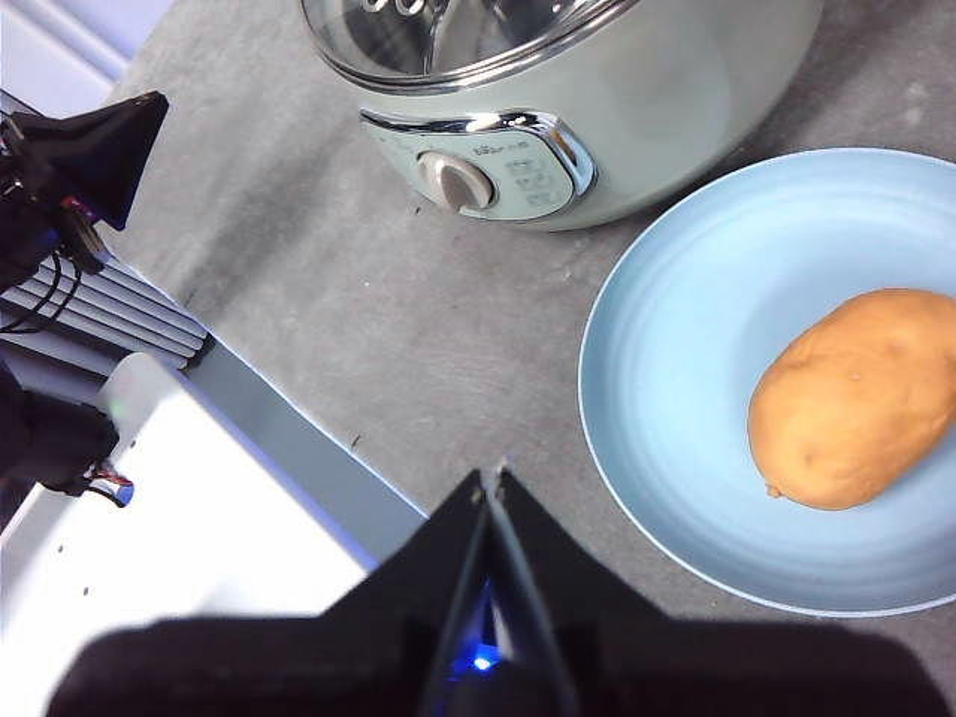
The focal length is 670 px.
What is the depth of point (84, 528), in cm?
48.4
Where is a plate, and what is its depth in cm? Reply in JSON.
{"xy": [792, 235], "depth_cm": 31.9}
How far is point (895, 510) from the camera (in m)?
0.264
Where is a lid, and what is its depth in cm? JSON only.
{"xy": [453, 48], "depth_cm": 40.5}
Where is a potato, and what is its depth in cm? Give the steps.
Pixel: (855, 402)
Edges: (852, 299), (852, 505)
Span in pixels = 505 − 299 = 206 px
Actual span ≈ 7.6 cm
Distance = focal length × actual span / span in pixels = 670 × 7.6 / 206 = 24.7 cm
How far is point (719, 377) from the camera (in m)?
0.313
